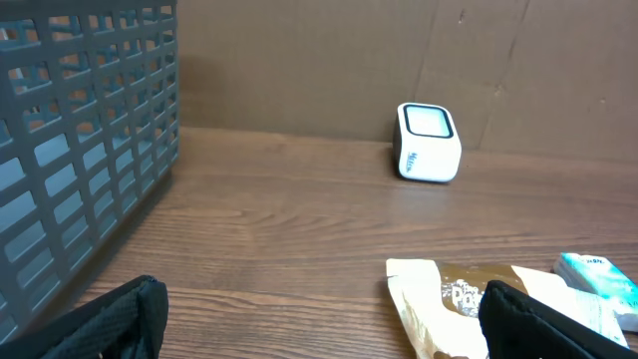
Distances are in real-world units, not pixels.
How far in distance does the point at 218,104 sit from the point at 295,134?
0.155 meters

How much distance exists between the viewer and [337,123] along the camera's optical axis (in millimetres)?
617

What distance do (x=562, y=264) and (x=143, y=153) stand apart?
447 mm

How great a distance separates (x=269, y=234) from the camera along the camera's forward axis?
36.8 cm

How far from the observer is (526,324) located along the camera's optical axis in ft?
0.246

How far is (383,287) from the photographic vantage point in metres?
0.314

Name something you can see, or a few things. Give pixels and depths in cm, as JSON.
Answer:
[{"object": "pouch", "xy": [439, 309], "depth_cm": 24.5}]

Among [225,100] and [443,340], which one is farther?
[225,100]

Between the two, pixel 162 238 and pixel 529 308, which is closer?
pixel 529 308

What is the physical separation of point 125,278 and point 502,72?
2.065ft

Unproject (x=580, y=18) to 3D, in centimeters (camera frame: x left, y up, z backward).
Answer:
(-41.9, 26.0, -51.6)

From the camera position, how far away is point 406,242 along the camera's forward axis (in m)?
0.375

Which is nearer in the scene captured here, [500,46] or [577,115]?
[500,46]

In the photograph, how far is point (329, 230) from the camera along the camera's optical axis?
38.2 centimetres

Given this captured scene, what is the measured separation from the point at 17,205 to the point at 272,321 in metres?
0.195

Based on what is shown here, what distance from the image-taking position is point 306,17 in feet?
1.741

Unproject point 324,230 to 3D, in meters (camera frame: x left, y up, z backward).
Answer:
(-0.005, -0.059, -0.381)

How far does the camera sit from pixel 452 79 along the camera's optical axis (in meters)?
0.569
